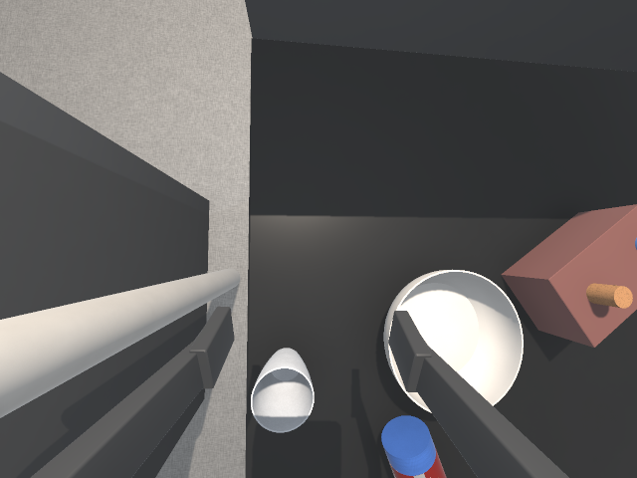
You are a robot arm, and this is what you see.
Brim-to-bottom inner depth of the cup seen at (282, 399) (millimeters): 54
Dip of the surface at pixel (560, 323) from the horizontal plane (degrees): 90
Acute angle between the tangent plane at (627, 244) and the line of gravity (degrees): 90
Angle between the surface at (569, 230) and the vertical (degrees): 0
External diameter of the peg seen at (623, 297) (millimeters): 19
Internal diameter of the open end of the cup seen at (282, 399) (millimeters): 45
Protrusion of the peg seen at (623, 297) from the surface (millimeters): 19
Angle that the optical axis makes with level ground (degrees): 83
